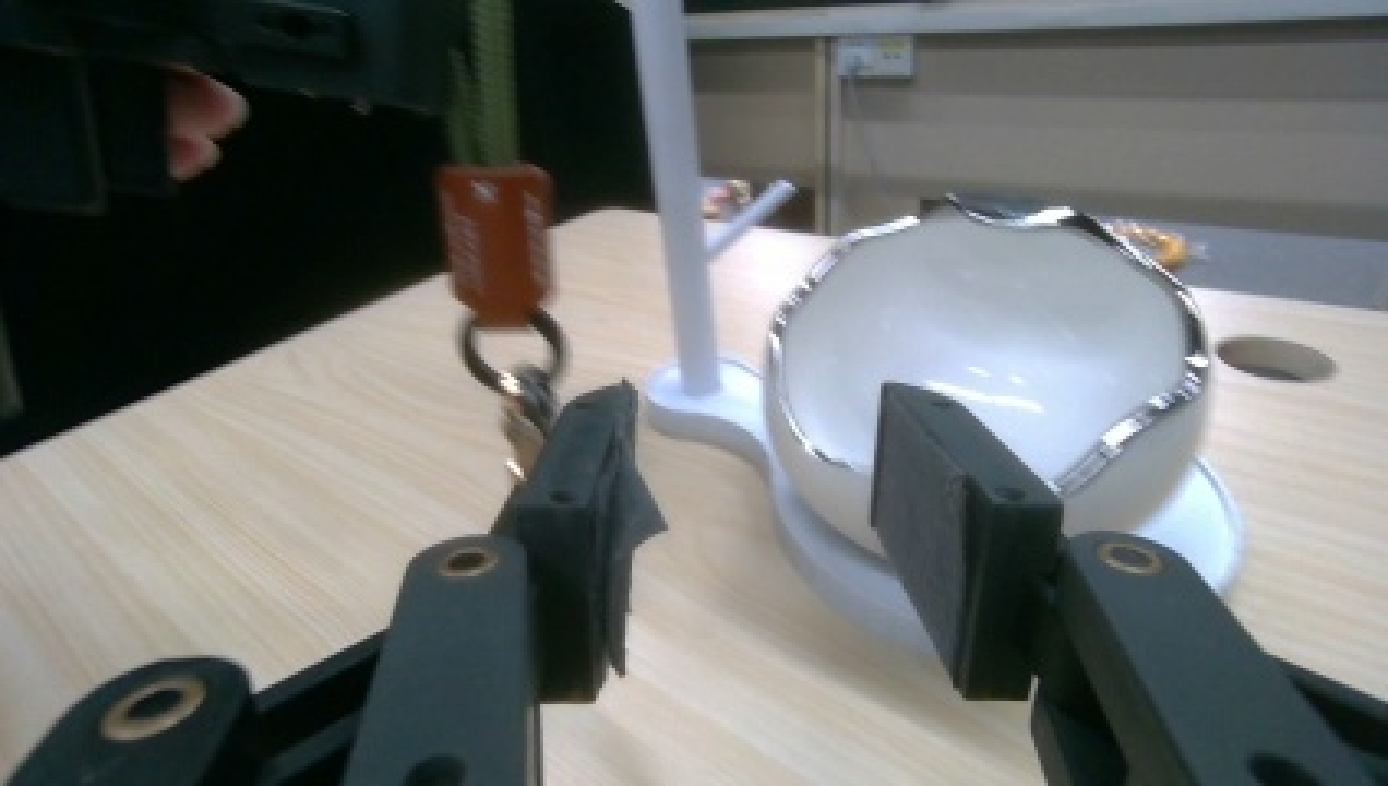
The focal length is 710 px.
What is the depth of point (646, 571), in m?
0.27
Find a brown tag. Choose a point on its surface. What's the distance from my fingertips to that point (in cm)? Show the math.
Where the fingertips would meet: at (748, 434), depth ≈ 11.2 cm
Brown tag: at (492, 198), depth ≈ 15.6 cm
Ahead = object depth - fingertip depth = 15.6 - 11.2 = 4.4 cm
Right of the fingertips ≈ -5.3 cm
Down from the fingertips ≈ -4.9 cm
Total distance = sqrt(ahead^2 + right^2 + down^2) = sqrt(4.4^2 + (-5.3)^2 + (-4.9)^2) = 8.5 cm
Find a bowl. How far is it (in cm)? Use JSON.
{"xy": [986, 302], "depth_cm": 26.8}
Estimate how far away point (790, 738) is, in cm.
20.8
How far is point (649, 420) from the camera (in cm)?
36.1
